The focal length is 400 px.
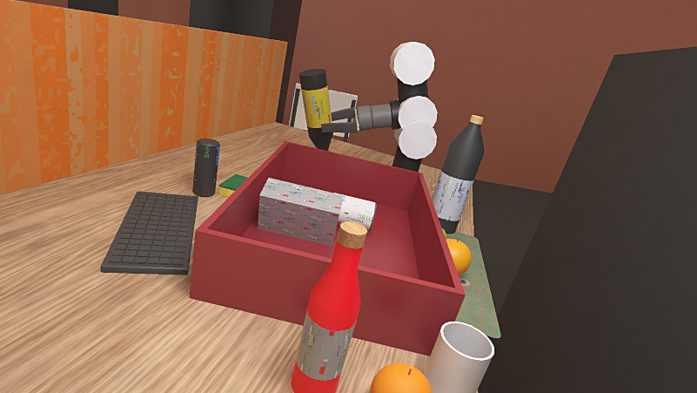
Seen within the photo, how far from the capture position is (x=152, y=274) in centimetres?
64.4

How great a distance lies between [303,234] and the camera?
85.5 centimetres

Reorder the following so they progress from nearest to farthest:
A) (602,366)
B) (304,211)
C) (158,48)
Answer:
(304,211) < (602,366) < (158,48)

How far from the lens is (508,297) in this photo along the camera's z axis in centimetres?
176.9

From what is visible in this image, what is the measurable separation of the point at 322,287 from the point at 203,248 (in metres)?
0.228

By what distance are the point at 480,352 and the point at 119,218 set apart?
69.8 cm

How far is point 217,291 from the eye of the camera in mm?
603

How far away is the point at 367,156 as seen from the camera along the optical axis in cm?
165.4

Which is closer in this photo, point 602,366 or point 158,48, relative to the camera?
point 602,366

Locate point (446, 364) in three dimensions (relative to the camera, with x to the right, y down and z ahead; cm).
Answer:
(12.7, 21.7, 51.5)

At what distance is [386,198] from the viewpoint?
1.156 m

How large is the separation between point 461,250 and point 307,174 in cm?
50.4

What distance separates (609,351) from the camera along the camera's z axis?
868 millimetres

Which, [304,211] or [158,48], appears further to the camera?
[158,48]

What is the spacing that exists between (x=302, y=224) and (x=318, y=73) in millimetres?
473

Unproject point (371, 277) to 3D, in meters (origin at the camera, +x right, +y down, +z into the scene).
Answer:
(0.034, 0.117, 0.575)

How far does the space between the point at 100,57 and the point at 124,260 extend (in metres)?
0.522

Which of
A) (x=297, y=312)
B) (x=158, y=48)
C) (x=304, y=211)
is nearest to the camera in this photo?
(x=297, y=312)

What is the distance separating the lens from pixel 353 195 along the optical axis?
116.0 centimetres

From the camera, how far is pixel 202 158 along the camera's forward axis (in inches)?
35.88

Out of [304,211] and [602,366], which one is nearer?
[304,211]

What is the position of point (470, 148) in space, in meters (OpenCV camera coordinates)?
(0.301, -0.118, 0.996)

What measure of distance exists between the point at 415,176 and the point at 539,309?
667mm
